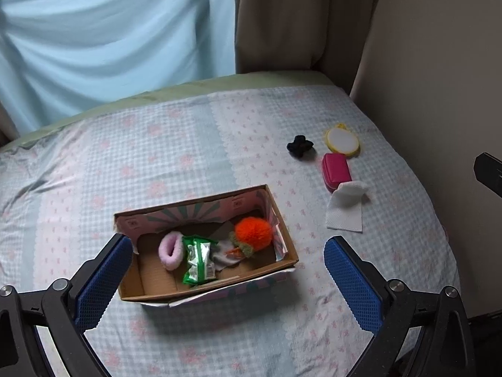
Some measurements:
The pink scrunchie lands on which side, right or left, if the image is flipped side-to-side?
right
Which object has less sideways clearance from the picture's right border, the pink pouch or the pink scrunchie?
the pink pouch
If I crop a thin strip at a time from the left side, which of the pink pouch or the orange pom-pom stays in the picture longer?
the pink pouch
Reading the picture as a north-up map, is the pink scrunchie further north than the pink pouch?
no
